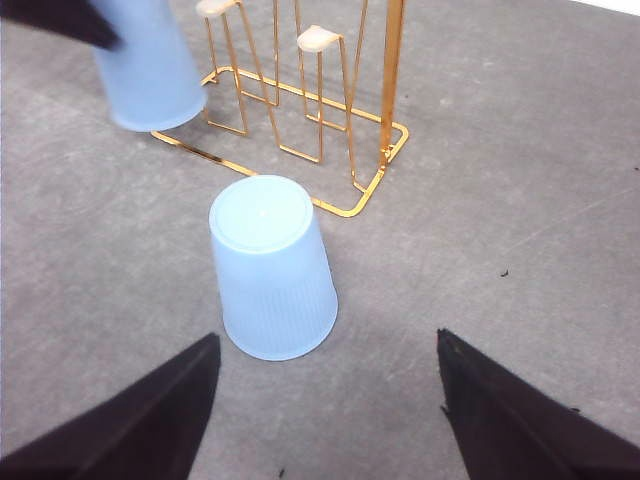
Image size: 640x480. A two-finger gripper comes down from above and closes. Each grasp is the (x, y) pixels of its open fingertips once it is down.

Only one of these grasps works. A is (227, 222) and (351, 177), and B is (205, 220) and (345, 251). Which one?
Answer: B

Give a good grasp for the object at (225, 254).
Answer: [[198, 270], [339, 242]]

